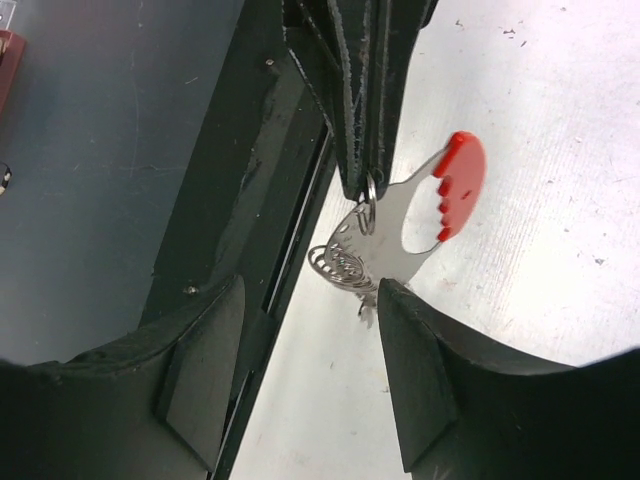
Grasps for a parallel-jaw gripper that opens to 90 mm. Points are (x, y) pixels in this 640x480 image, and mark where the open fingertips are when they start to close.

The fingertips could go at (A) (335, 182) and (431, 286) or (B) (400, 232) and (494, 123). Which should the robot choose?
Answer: A

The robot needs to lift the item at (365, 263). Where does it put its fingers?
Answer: [[369, 186], [420, 259]]

